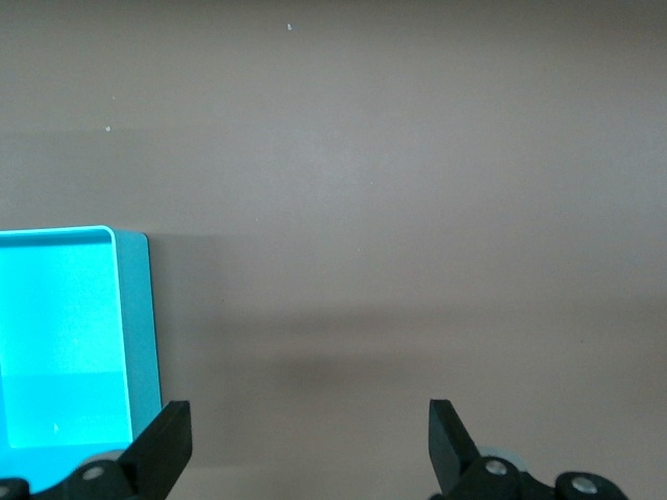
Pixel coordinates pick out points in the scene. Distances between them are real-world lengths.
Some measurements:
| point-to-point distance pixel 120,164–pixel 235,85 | 189 mm. |
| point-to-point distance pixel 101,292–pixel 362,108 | 441 mm. |
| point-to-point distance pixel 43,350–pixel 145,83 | 400 mm. |
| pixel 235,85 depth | 538 mm. |
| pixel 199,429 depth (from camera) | 581 mm. |
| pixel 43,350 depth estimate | 567 mm. |
